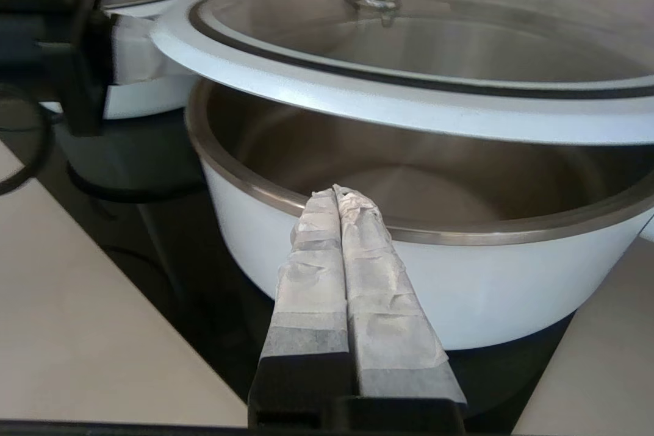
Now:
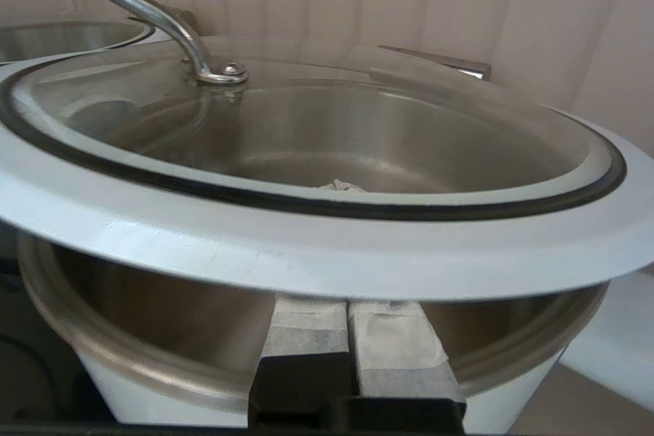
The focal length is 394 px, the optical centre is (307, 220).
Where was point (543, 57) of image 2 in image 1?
out of view
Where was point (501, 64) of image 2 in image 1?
out of view
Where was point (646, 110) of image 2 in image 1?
out of view
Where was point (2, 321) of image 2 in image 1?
[146, 223]
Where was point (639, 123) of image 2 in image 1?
out of view
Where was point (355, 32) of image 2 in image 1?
out of view
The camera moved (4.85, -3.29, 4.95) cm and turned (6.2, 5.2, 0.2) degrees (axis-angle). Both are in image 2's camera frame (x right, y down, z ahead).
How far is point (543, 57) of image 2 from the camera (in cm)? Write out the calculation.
In image 1: out of view, so can't triangulate
Estimated depth: about 34.6 cm
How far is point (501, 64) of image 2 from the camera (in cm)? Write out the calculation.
In image 1: out of view, so can't triangulate
Estimated depth: about 37.0 cm
